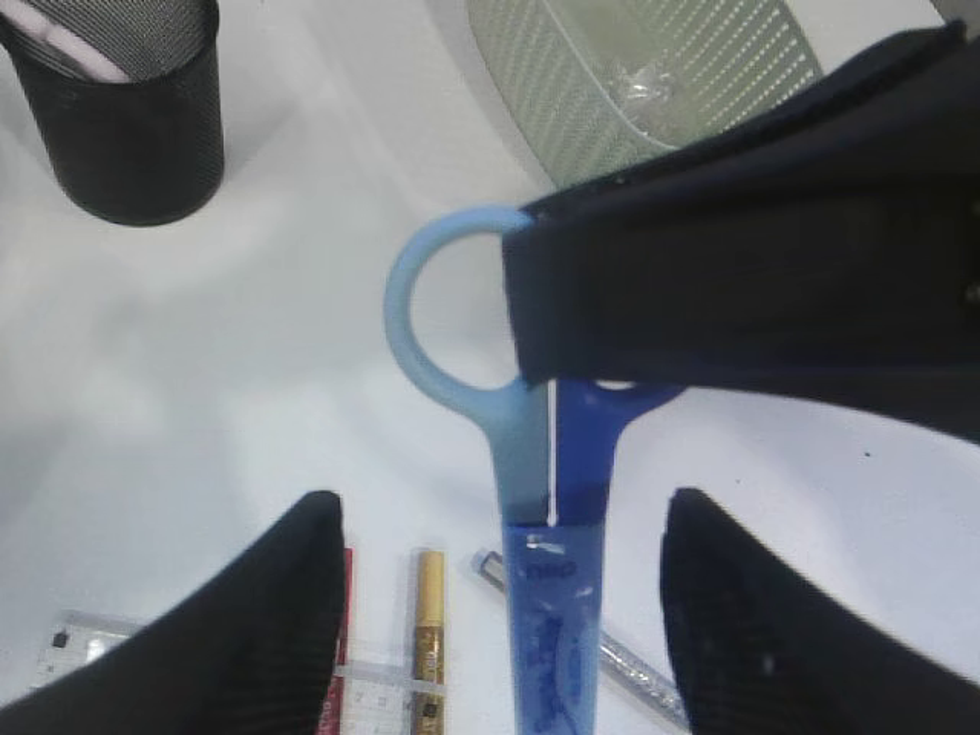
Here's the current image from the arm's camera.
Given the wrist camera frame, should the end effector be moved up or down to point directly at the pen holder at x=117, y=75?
up
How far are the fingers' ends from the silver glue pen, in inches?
about 10.3in
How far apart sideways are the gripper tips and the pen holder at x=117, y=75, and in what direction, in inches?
left: 5.9in
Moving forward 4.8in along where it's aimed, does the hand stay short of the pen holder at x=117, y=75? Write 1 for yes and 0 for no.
1
